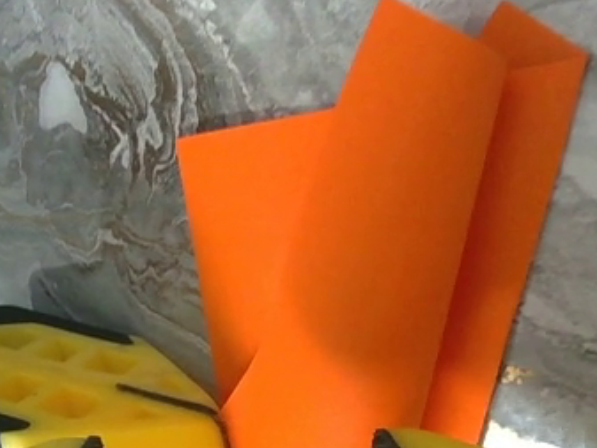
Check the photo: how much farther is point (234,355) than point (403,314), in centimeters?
3.6 centimetres.
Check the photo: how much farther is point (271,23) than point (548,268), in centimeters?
2.2 centimetres.
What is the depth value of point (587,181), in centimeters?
9.6 centimetres.
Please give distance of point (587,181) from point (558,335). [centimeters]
2.3 centimetres.
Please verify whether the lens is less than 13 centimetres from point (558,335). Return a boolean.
True
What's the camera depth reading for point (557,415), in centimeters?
10.5 centimetres.
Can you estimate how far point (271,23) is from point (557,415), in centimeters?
7.9 centimetres.
